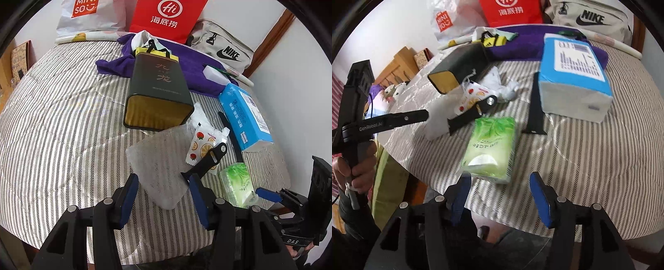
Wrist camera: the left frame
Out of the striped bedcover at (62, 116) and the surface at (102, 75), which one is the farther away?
The surface at (102, 75)
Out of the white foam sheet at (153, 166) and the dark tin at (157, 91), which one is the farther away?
The white foam sheet
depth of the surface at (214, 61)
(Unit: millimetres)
375 mm
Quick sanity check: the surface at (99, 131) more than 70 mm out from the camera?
Yes
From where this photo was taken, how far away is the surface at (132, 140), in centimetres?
16 cm
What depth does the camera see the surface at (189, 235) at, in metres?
0.13 m
